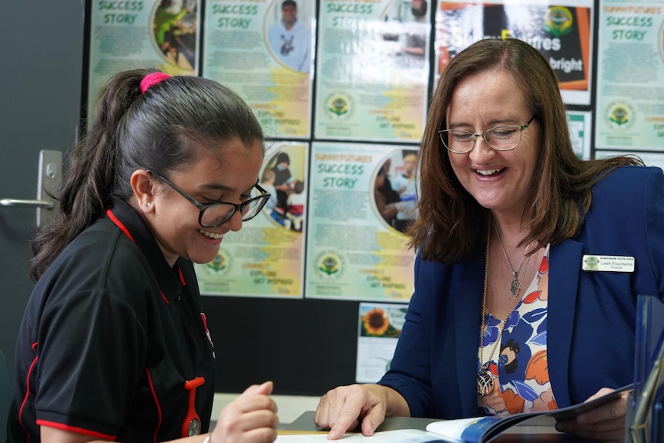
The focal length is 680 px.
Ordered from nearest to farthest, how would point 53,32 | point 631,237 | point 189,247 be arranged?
point 189,247 → point 631,237 → point 53,32

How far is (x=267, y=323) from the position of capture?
2719mm

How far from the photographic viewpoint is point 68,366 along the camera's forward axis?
2.98 feet

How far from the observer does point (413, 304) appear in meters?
1.60

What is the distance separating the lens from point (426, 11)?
2.65 meters

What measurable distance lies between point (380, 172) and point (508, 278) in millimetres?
1206

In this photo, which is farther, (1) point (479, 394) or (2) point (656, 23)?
(2) point (656, 23)

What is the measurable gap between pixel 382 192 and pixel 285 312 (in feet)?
2.04

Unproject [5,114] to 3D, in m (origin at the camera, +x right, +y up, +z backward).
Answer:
(-1.19, 0.39, -2.45)

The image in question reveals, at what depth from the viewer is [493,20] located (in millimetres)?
2643

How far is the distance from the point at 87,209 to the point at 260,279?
157 centimetres

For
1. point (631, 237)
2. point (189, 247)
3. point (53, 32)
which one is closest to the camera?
point (189, 247)

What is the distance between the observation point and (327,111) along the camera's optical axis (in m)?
2.70

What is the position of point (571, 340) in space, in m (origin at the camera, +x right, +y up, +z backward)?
(0.48, -0.24, -1.35)

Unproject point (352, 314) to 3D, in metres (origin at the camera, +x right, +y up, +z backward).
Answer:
(0.08, -0.37, -2.71)

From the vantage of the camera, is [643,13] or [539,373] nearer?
[539,373]

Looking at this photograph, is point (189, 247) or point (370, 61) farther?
point (370, 61)

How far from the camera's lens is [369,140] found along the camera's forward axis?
8.86ft

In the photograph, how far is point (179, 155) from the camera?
3.68 feet

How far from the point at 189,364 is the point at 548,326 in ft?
2.37

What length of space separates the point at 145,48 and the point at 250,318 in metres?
1.16

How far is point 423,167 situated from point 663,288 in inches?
22.8

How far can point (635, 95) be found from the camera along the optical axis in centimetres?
265
